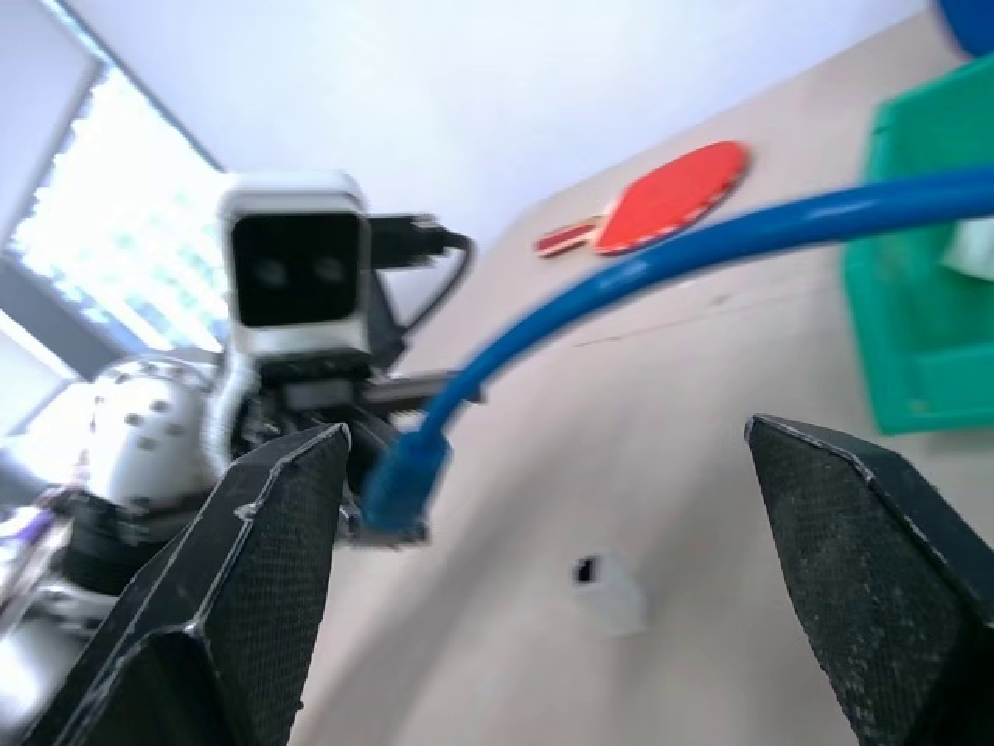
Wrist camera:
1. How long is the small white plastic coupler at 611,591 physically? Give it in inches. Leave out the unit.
1.4
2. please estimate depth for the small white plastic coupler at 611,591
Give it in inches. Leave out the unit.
9.3
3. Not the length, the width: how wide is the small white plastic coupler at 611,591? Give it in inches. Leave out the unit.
0.9
